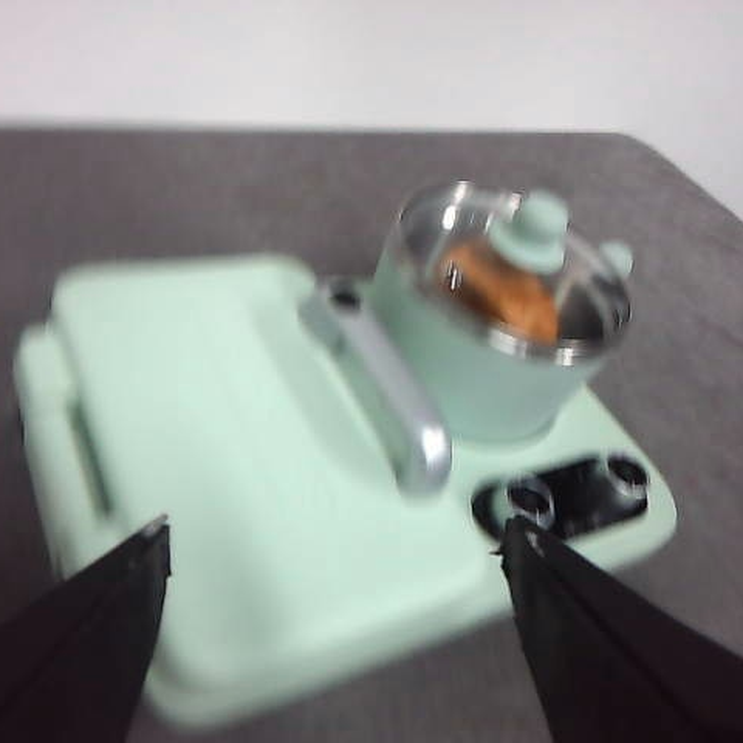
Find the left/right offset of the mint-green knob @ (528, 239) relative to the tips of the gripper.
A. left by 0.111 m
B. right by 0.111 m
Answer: B
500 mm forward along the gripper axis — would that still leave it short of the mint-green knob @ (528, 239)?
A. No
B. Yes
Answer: A
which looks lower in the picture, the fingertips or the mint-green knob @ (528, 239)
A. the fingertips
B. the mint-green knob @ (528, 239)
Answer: A
